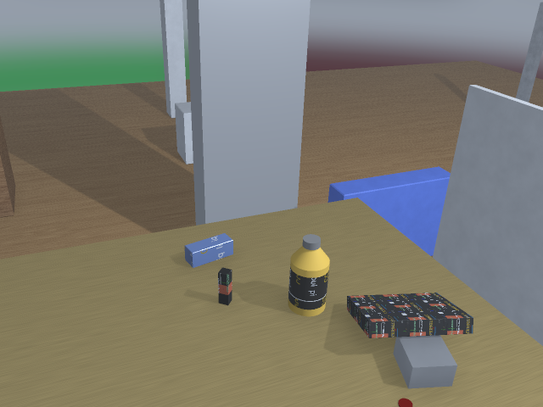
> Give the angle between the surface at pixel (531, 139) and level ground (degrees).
90 degrees
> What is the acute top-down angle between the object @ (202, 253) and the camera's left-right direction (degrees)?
35 degrees
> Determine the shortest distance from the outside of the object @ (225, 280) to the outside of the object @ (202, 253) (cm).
11.2 centimetres
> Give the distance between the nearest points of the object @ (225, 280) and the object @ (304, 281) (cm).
10.1 centimetres
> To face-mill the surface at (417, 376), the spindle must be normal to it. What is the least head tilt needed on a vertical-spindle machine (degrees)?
90 degrees
